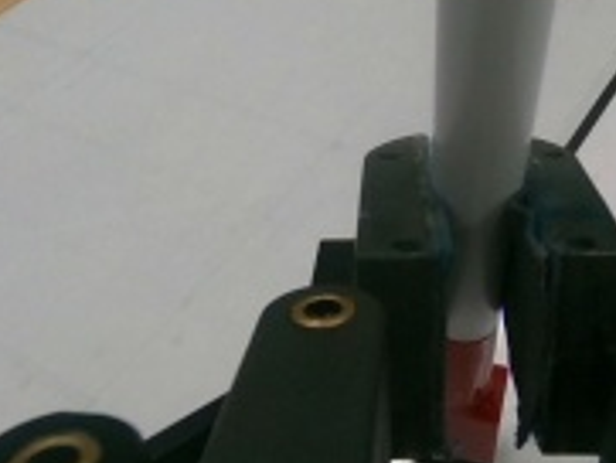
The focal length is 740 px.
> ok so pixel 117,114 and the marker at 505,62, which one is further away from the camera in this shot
Pixel 117,114
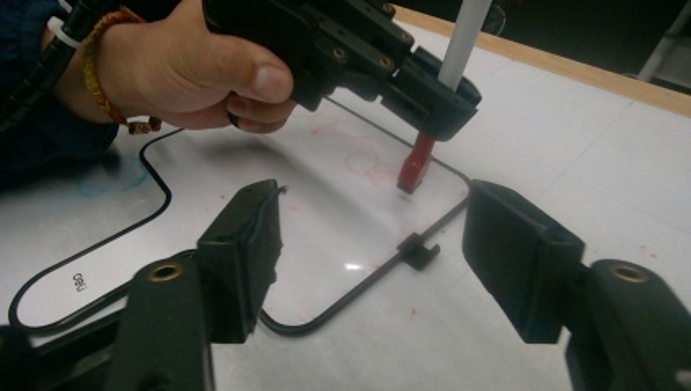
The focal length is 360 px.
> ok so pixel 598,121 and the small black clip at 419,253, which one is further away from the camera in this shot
Pixel 598,121
